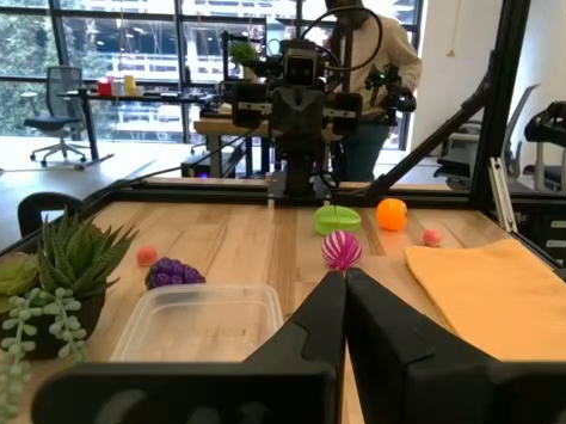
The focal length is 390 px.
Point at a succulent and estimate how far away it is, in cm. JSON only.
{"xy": [4, 276], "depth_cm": 31.9}
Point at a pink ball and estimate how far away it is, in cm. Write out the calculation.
Position in the image: (343, 250)
Edge pixels: (323, 250), (361, 250)
Apparent size = 361 - 323 = 38 px
Physical size: about 5.0 cm
Distance = focal length * physical size / apparent size = 390 * 5.0 / 38 = 51.3 cm
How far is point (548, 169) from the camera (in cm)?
285.7
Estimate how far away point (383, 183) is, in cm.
76.8
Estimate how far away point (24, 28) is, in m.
3.980
